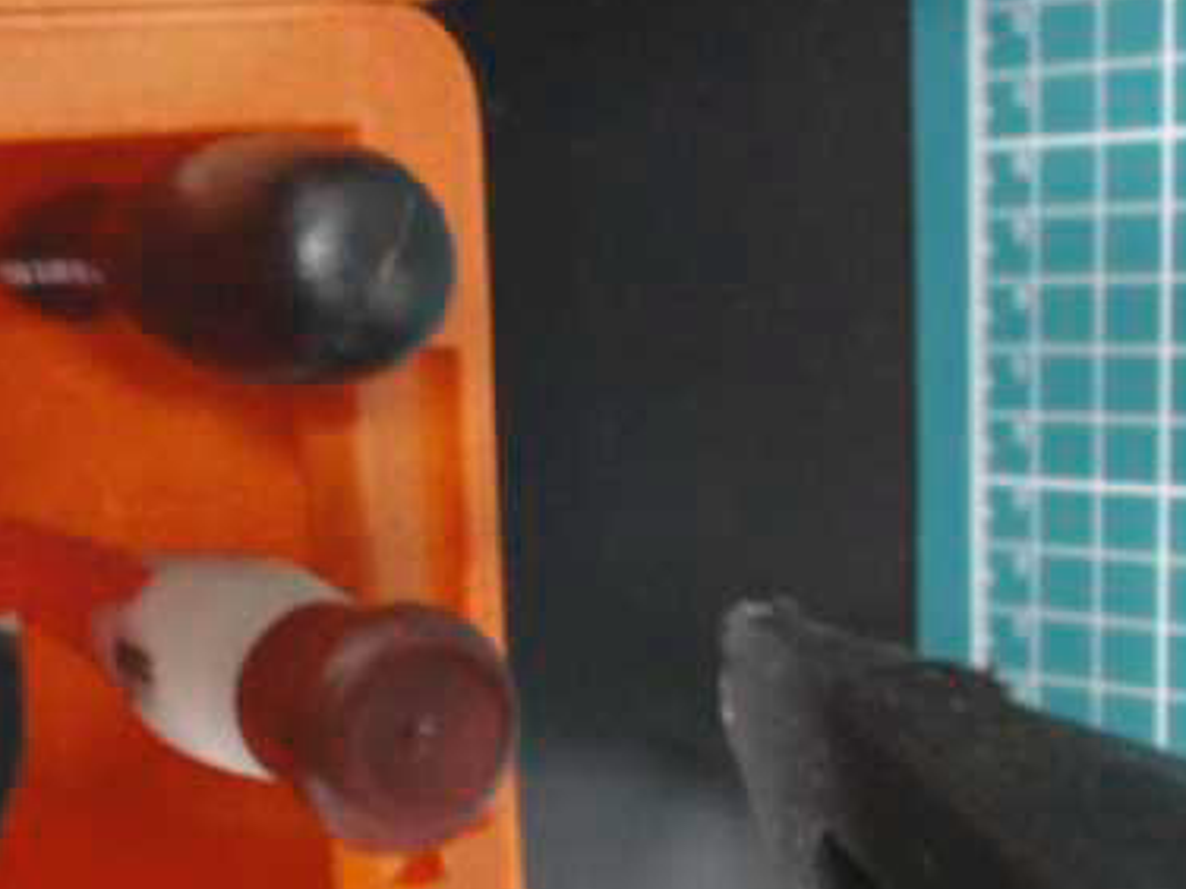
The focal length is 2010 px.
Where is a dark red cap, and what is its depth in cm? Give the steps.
Location: (376, 710)
Edges: (290, 616), (484, 810)
Apparent size = √((484 - 290)² + (810 - 616)²) = 274 px
True size ≈ 2.1 cm
Distance from the camera = focal length · true size / apparent size = 2010 · 2.1 / 274 = 15.4 cm
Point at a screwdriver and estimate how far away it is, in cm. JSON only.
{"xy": [288, 256], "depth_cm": 14.7}
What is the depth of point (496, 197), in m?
0.366
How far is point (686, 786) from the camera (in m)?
0.358
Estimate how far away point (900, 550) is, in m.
0.321
